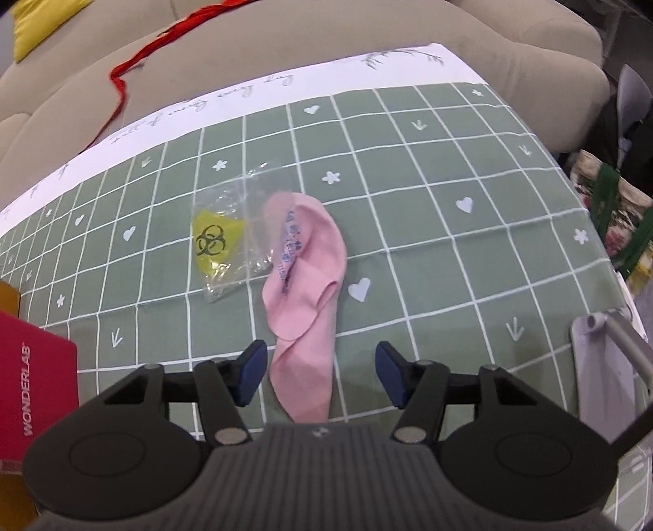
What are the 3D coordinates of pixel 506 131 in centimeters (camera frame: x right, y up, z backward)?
(17.7, 13.9, -23.1)

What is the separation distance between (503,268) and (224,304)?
0.614ft

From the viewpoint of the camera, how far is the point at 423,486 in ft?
0.144

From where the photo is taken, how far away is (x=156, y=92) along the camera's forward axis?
1.209 ft

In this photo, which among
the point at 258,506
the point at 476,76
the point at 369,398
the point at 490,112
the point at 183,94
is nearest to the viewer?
the point at 258,506

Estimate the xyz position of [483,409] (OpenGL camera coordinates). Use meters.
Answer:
(0.043, -0.035, -0.067)

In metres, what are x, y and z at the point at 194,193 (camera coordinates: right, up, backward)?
(-0.109, 0.070, -0.241)

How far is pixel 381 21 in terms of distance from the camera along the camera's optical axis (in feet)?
1.202

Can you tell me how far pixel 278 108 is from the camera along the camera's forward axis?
27.7 centimetres

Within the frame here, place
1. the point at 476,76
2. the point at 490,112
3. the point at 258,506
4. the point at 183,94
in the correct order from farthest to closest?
1. the point at 183,94
2. the point at 476,76
3. the point at 490,112
4. the point at 258,506

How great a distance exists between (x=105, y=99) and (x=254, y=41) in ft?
1.049

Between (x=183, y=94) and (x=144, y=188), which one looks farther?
(x=183, y=94)

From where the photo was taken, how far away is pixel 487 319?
6.61 inches

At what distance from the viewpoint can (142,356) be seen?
185 millimetres

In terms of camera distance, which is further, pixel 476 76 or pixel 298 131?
pixel 476 76

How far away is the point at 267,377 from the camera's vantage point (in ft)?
0.559

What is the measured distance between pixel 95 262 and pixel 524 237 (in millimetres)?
361

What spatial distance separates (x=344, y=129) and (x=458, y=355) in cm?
20.6

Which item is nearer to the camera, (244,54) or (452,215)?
(452,215)

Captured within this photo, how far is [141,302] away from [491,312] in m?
0.245

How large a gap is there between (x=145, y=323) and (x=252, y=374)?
4.89 inches

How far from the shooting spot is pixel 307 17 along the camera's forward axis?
388 mm

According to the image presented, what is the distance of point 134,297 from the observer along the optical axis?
0.676 feet
